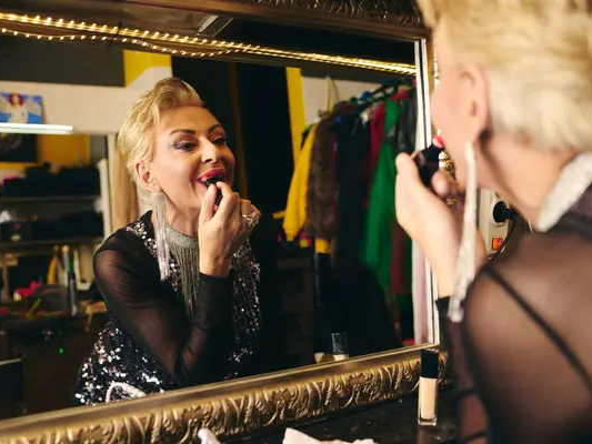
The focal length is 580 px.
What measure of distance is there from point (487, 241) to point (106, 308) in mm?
632

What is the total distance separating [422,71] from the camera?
972mm

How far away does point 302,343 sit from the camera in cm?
86

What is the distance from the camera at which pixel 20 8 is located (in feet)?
2.32

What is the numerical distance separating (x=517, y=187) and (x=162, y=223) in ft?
1.43

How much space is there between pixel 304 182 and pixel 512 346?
471 millimetres

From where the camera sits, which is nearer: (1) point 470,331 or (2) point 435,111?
(1) point 470,331

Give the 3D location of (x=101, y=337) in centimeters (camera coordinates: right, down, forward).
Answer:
(-25, 15, 73)

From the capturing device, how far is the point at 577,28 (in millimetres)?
497

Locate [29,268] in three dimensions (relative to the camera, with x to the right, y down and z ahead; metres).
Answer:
(-0.32, 0.06, 0.69)

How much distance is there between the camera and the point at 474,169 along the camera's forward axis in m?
0.57

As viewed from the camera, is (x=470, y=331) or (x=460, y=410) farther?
(x=460, y=410)

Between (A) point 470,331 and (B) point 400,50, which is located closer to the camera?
(A) point 470,331

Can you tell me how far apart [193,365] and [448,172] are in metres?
0.47

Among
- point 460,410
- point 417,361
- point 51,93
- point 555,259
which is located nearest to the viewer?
point 555,259

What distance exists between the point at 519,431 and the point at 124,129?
558 mm

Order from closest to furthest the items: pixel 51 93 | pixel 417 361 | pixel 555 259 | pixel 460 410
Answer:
pixel 555 259 → pixel 460 410 → pixel 51 93 → pixel 417 361

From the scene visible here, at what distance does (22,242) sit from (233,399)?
0.33 m

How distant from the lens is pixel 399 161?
2.26 feet

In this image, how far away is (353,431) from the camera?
823 mm

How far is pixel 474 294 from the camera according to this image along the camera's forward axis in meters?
0.50

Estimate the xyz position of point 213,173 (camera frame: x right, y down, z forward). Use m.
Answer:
(-0.11, -0.07, 0.78)

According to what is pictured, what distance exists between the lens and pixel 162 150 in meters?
0.75
